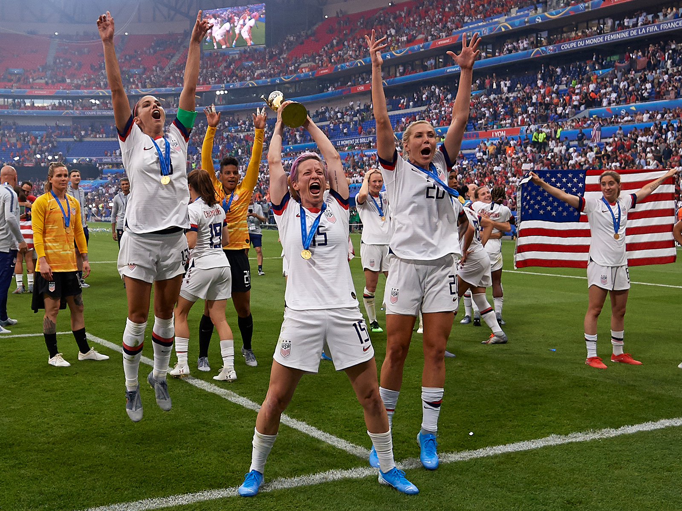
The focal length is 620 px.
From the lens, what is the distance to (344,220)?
4.00 metres

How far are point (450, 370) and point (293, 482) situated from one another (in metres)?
3.49

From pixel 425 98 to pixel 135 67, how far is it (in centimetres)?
4524

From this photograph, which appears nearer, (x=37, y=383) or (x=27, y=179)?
(x=37, y=383)

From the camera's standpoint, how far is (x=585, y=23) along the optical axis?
4103 centimetres

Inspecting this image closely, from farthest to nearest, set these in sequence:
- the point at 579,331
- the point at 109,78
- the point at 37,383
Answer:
the point at 579,331
the point at 37,383
the point at 109,78

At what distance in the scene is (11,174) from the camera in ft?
32.9

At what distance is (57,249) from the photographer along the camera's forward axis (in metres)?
7.39

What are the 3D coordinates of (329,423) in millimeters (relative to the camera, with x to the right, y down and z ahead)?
(-100, 1437, 5289)

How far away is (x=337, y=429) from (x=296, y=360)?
1.64m

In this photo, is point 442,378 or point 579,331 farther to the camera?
point 579,331

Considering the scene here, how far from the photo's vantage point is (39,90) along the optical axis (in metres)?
74.1

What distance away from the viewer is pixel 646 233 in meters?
9.50

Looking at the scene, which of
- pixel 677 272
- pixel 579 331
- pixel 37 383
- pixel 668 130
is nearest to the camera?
pixel 37 383

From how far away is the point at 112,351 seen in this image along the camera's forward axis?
8.09 meters

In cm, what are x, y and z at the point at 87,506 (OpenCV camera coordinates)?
(-154, 152, 374)

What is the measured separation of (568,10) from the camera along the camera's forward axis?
38531 mm

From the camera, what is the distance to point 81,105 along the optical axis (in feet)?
248

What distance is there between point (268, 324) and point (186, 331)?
3.34 m

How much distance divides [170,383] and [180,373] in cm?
19

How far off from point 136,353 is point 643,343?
6.95 metres

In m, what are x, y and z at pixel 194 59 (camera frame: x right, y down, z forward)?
(-1.23, -1.65, 5.19)

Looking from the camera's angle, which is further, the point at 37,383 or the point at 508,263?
the point at 508,263
